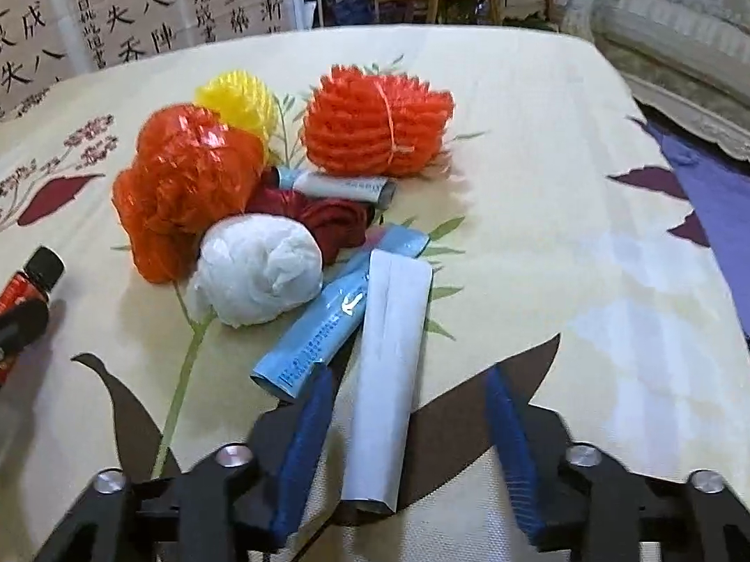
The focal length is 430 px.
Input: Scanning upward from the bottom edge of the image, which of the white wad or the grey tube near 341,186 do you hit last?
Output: the grey tube
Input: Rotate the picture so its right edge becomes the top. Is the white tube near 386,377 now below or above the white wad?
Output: above
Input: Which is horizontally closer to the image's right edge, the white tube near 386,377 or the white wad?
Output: the white tube
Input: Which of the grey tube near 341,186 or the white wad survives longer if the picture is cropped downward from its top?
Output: the white wad
